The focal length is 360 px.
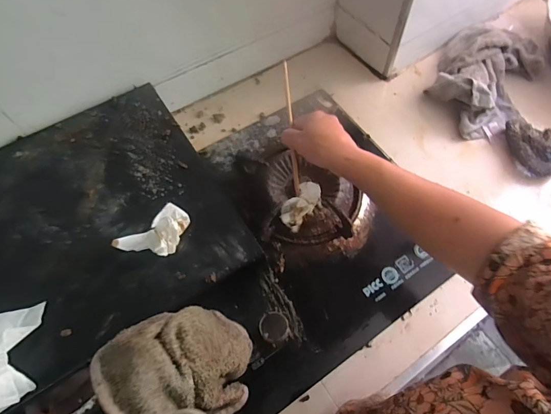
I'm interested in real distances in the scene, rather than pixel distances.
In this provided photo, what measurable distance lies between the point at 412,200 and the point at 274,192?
0.24 meters

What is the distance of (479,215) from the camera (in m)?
0.34

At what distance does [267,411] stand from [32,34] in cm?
55.9

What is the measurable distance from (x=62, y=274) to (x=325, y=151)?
13.42 inches

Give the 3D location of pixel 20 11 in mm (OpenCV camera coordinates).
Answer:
(-305, -235, 457)

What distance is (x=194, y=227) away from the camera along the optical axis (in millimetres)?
469

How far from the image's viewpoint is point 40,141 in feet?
1.80

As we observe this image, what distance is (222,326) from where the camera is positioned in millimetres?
377

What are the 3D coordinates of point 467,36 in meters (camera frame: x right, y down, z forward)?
(0.394, -0.349, 0.711)

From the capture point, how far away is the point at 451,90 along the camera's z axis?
24.48 inches

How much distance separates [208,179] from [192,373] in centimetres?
27.2

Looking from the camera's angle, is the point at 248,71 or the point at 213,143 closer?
the point at 213,143

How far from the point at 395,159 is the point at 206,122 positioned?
34.8 centimetres

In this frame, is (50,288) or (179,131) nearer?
(50,288)

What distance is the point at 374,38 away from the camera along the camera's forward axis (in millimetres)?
680

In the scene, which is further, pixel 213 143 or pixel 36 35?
pixel 213 143

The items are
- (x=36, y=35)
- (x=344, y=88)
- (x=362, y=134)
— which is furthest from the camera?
(x=344, y=88)

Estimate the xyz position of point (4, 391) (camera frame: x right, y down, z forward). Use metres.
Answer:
(-0.268, 0.184, 0.382)

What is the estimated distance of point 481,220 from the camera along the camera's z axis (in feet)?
1.11

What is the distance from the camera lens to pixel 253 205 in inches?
22.40

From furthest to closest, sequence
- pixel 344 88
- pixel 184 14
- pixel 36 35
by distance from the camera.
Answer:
pixel 344 88 → pixel 184 14 → pixel 36 35

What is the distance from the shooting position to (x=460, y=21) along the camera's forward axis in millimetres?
747

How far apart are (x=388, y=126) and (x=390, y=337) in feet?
1.23
